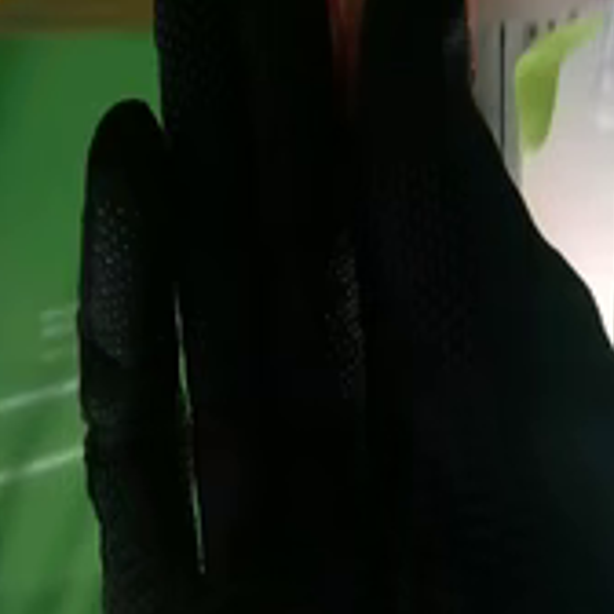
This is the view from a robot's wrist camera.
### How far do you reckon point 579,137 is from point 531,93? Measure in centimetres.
37.7 cm.

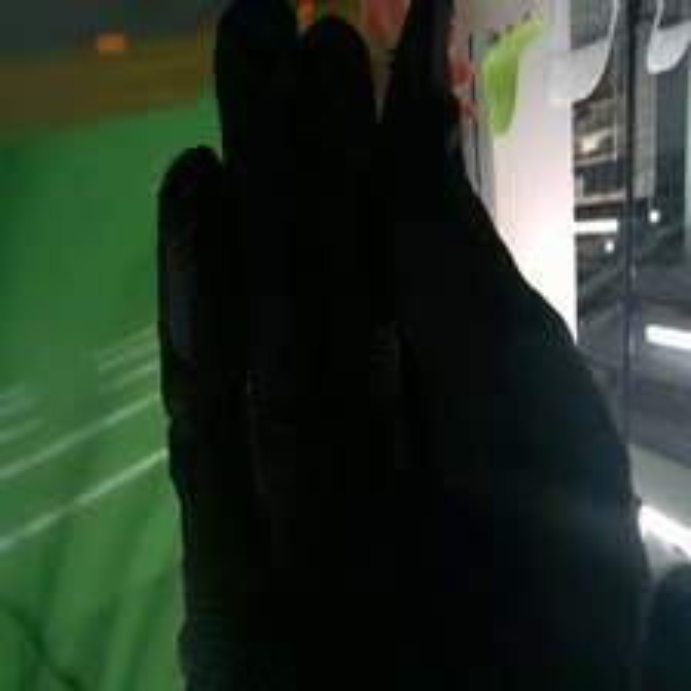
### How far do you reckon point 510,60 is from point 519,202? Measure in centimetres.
65.4 cm.

